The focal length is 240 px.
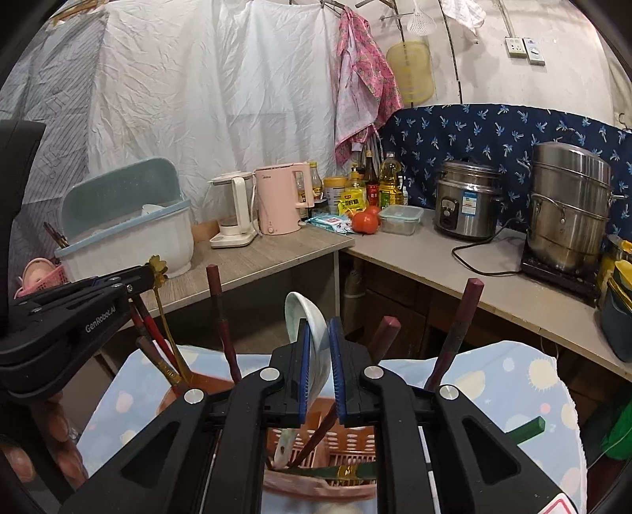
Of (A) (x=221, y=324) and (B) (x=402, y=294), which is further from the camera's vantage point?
(B) (x=402, y=294)

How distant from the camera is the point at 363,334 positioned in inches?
39.80

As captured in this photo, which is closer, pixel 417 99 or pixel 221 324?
pixel 221 324

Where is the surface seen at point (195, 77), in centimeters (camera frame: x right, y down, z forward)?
(-41.9, -64.6, 57.3)

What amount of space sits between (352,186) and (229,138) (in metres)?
0.51

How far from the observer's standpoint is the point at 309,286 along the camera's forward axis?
0.96m

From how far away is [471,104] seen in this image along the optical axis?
0.70m

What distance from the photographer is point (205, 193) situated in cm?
78.7

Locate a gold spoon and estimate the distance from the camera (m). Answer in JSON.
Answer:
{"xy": [158, 273], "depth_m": 0.166}

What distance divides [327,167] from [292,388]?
3.626ft

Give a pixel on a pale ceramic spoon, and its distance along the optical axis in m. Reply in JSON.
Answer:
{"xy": [318, 337], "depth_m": 0.111}

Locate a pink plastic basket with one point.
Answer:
(316, 446)

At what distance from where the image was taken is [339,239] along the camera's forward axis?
2.432 feet

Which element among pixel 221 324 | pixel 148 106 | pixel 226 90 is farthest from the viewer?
pixel 226 90

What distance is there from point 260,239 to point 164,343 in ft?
2.11

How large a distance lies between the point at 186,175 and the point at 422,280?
31.58 inches

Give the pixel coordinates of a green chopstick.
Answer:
[525,429]

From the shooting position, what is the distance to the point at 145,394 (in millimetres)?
289

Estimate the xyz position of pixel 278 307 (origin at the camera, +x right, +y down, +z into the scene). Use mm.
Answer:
(-166, 176, 1017)

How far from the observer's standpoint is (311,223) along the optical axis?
2.941 ft

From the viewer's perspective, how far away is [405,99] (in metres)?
1.01

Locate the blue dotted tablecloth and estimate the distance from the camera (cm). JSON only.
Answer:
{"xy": [514, 379], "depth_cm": 24.4}
